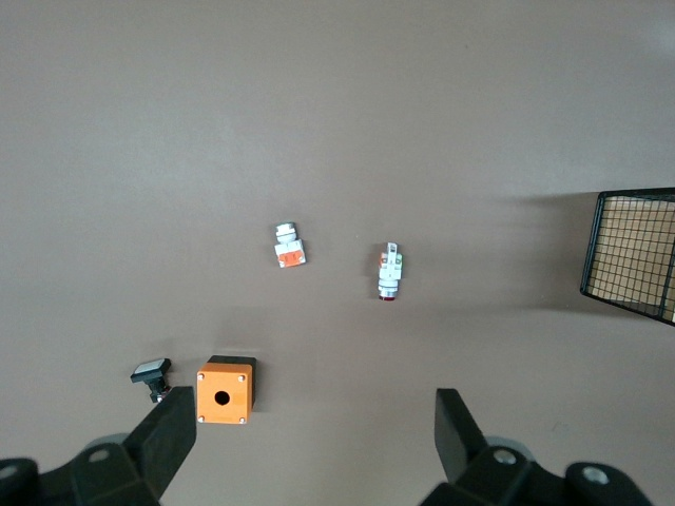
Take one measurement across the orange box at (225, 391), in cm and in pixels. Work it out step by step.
True size ~ 9.7 cm
Endpoints: (224, 423), (227, 357)
Apparent size = sqrt((227 - 224)**2 + (423 - 357)**2) = 66 px
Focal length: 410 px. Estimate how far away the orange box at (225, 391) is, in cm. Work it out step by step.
Distance from the camera = focal length * true size / apparent size = 410 * 9.7 / 66 = 60.3 cm
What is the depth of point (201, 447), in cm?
65.9
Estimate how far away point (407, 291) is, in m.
0.626
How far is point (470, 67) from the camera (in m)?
0.583
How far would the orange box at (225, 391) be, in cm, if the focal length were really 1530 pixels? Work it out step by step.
Distance from the camera = focal length * true size / apparent size = 1530 * 9.7 / 66 = 224.9 cm
